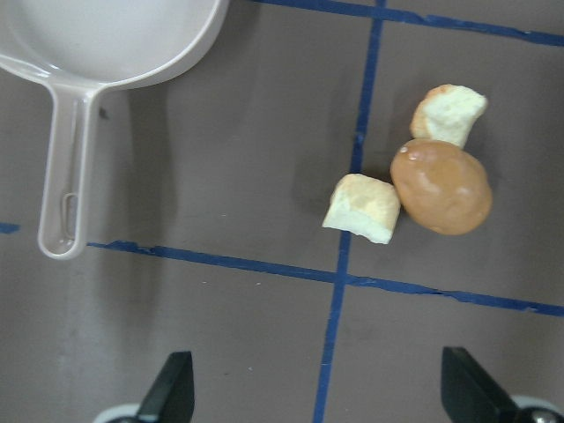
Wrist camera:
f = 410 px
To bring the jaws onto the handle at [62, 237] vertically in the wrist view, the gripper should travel 0.7 inches up.
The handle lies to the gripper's left.
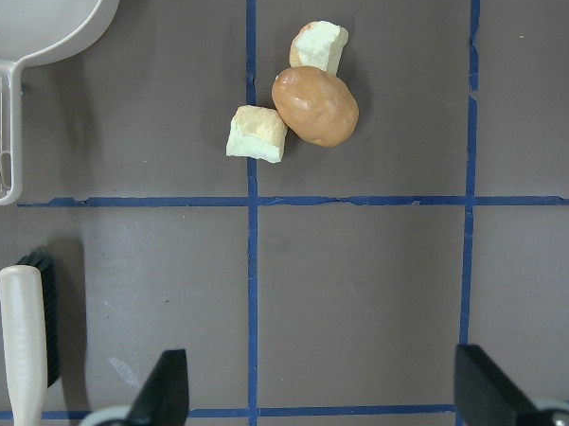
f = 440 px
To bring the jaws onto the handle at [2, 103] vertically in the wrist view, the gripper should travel 4.6 inches up.
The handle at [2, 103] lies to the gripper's left.
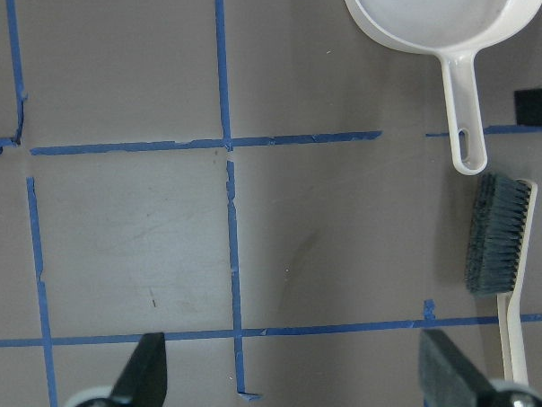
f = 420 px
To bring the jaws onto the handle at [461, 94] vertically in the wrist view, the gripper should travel 5.1 inches up.
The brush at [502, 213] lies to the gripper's right.
